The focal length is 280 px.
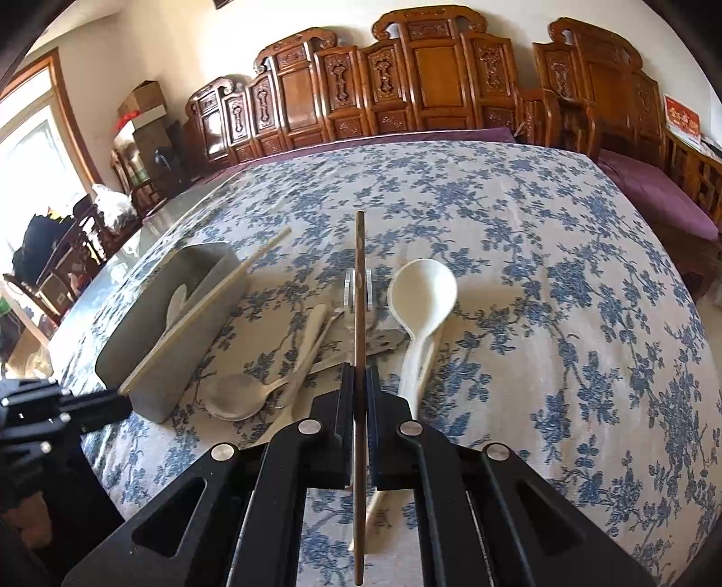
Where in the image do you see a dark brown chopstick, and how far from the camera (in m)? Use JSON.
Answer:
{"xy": [360, 316], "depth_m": 0.142}

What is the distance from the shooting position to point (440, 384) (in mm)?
181

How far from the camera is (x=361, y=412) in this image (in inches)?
4.15

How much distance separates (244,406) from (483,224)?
0.310 meters

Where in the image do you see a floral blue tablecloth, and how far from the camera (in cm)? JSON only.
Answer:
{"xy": [564, 316], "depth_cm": 18.7}

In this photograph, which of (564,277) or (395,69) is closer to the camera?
(564,277)

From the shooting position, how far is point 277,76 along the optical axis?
1.082 meters

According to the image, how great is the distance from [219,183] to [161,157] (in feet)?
4.094

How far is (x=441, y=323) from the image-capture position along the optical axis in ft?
0.689

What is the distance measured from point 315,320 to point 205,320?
0.117 m

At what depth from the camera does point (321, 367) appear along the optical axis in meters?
0.211

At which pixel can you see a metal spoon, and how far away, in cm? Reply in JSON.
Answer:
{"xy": [235, 400], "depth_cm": 20.3}

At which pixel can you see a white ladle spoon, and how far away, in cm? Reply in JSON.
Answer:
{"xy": [422, 289], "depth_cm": 22.2}

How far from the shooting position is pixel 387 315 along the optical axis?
0.768ft

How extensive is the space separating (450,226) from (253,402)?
273 millimetres

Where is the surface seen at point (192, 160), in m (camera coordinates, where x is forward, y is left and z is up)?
(1.608, 1.250, 1.080)

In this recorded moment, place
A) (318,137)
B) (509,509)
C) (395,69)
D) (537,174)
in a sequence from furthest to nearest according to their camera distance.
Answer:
1. (318,137)
2. (395,69)
3. (537,174)
4. (509,509)

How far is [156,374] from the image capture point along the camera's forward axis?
7.56 inches

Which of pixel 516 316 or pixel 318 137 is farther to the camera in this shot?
pixel 318 137

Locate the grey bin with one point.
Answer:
(149,352)

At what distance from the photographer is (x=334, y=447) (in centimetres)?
7.5

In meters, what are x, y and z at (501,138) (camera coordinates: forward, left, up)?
(0.809, -0.533, 0.626)
